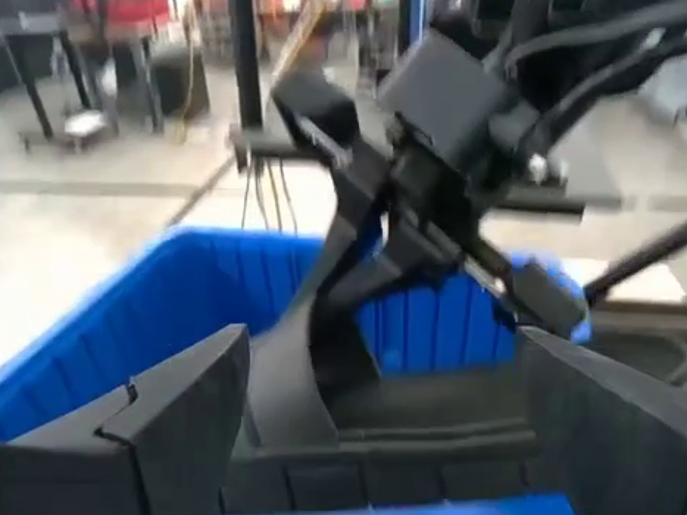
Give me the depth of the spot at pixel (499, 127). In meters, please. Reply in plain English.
The spot at pixel (499, 127) appears at a camera distance of 0.182 m.

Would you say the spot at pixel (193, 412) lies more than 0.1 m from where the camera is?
No

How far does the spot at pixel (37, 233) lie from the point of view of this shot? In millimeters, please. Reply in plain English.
Along the camera's viewing axis, the spot at pixel (37, 233) is 2783 mm out.

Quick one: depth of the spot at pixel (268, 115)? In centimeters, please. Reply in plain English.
Along the camera's viewing axis, the spot at pixel (268, 115) is 109.9 cm out.

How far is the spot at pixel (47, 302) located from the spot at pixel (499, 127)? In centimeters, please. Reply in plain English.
As the crow flies, the spot at pixel (47, 302) to the spot at pixel (499, 127) is 253.0 cm.

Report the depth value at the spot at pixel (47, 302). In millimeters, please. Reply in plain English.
From the viewpoint of this photo, the spot at pixel (47, 302) is 2229 mm away.

